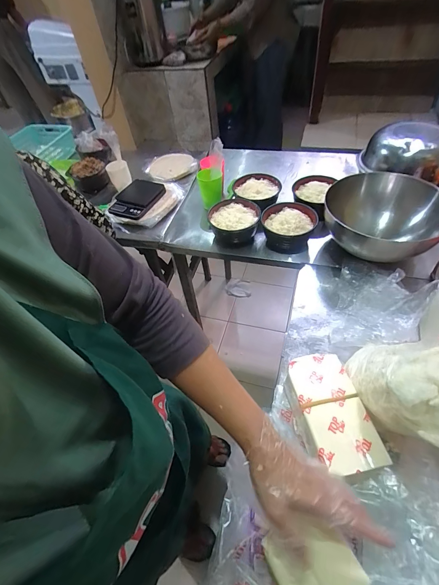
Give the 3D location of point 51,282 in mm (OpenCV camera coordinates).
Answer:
(-123, -7, 218)

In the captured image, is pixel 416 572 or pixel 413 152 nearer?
pixel 416 572

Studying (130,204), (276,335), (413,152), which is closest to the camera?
(413,152)

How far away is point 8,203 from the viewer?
206 mm

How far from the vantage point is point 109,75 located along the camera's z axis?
1628 millimetres

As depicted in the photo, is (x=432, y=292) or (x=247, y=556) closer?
(x=247, y=556)

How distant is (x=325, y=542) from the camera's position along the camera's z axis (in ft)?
1.17

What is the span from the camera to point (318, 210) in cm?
81.6

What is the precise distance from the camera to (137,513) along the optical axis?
0.23 meters

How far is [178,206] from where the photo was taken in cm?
101.0

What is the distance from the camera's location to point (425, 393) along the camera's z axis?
14.13 inches

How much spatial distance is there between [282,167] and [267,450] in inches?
38.76

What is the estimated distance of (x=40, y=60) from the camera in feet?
5.82

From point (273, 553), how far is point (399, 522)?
19.4 cm

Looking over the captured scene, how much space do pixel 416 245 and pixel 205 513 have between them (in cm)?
102.8

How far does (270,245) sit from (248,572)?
2.199ft

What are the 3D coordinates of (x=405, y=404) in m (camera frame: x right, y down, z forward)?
(0.228, 0.138, 0.367)

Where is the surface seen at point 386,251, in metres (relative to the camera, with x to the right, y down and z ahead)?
(0.350, -0.087, 0.626)

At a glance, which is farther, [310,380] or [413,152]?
[413,152]

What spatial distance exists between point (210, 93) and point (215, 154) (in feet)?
3.70

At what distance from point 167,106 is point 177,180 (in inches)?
37.16

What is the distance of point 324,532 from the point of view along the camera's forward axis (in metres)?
0.36

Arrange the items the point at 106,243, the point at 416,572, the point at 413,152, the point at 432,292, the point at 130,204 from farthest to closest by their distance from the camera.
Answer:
the point at 130,204 > the point at 413,152 > the point at 432,292 > the point at 416,572 > the point at 106,243
